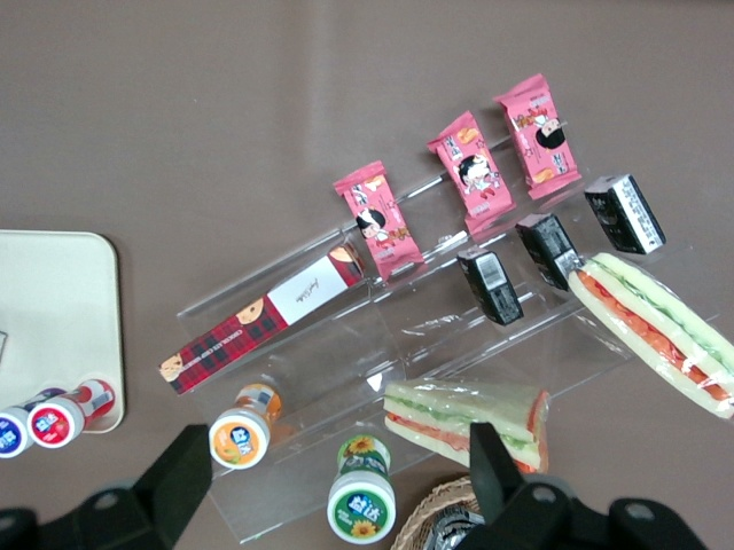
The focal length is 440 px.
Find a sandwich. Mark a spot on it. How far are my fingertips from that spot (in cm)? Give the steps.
Where the fingertips would meet: pixel (344, 427), depth: about 15.5 cm
Sandwich: pixel (646, 315), depth: about 34.8 cm
Forward = object depth - fingertip depth = 34.8 - 15.5 = 19.3 cm
Right of the fingertips: about 22.8 cm
Down from the fingertips: about -2.1 cm
Straight-line distance = sqrt(forward^2 + right^2 + down^2) = sqrt(19.3^2 + 22.8^2 + (-2.1)^2) = 29.9 cm
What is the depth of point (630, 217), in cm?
40.1
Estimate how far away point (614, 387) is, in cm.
56.7
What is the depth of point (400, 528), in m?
0.598
